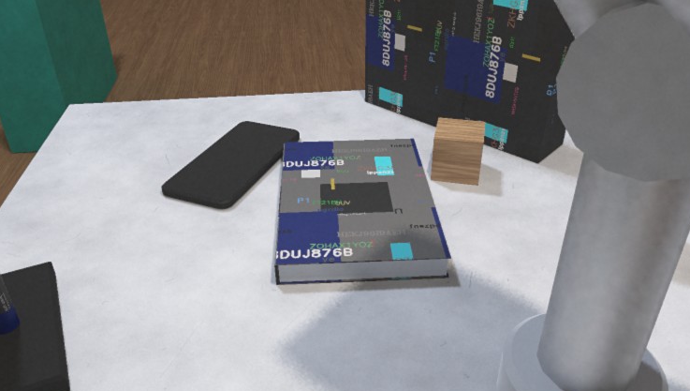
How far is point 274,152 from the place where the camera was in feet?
1.864

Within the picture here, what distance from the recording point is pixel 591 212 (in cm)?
25.3

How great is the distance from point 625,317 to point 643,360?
0.069 metres

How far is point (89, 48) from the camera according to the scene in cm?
203.5

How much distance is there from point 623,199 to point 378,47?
43.4 centimetres

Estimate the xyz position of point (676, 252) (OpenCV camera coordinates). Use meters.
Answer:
(0.140, 0.024, 0.252)

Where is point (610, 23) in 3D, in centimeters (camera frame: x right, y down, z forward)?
(9.0, -5.8, 20.3)

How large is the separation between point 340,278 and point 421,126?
25.8 centimetres

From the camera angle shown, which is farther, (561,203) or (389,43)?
(389,43)

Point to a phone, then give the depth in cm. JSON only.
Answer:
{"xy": [230, 165], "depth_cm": 54.8}

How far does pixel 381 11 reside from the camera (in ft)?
2.012

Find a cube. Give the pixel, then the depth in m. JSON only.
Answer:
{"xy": [458, 151], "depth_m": 0.517}

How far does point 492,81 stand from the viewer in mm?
557

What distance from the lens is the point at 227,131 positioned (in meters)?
0.623

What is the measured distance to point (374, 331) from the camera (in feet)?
1.262

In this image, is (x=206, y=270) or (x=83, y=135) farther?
(x=83, y=135)

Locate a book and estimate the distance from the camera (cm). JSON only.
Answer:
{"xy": [357, 214], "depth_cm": 46.2}

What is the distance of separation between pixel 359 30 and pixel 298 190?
8.107ft

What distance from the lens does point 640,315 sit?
26.7 cm
